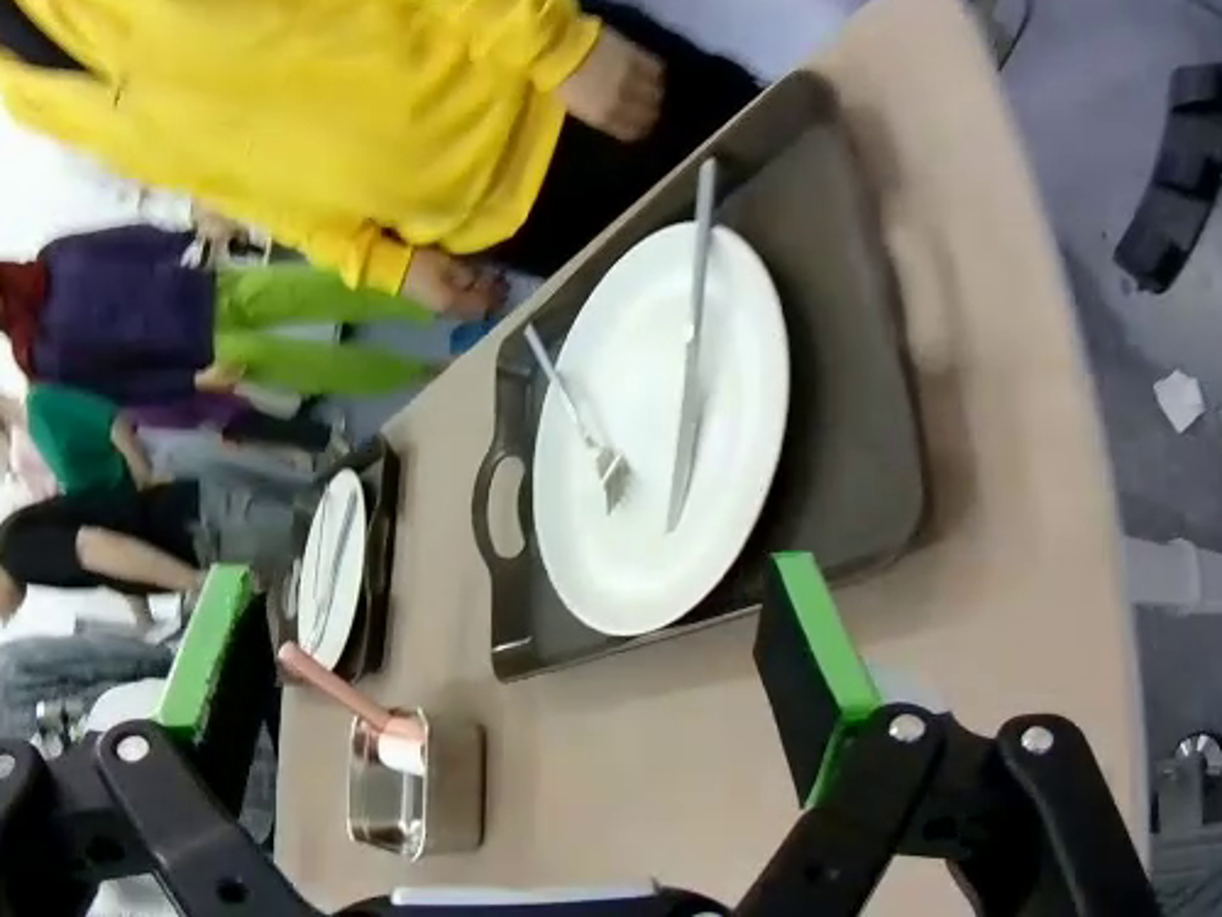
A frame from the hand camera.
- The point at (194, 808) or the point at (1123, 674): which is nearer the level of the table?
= point at (1123, 674)
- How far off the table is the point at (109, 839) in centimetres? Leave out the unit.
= 32.2
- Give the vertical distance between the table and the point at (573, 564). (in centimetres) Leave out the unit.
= 1.7
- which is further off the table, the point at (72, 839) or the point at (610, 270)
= point at (72, 839)
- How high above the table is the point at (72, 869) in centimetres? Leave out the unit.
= 32.7
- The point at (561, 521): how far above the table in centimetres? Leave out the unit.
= 1.8
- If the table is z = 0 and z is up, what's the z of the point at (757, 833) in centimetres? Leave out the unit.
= 0.0
